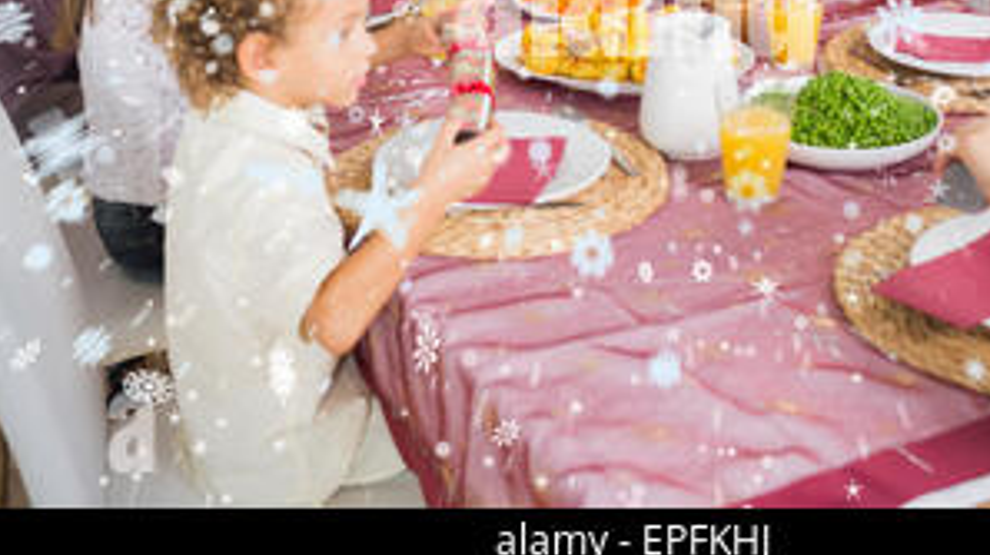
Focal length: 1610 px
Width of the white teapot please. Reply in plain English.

The white teapot has a width of 11cm.

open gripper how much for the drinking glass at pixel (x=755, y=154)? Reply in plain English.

The span of the drinking glass at pixel (x=755, y=154) from edge to edge is 7cm.

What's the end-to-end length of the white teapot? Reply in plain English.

Measured along its longest side, the white teapot is about 18cm.

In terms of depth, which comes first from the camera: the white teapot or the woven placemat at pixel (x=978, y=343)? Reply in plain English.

Looking at the white teapot and the woven placemat at pixel (x=978, y=343), what sits nearer the lens is the woven placemat.

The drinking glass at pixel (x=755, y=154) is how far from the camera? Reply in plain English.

The depth of the drinking glass at pixel (x=755, y=154) is 180cm.

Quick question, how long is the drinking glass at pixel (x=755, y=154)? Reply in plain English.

In real life, the drinking glass at pixel (x=755, y=154) is about 12cm long.

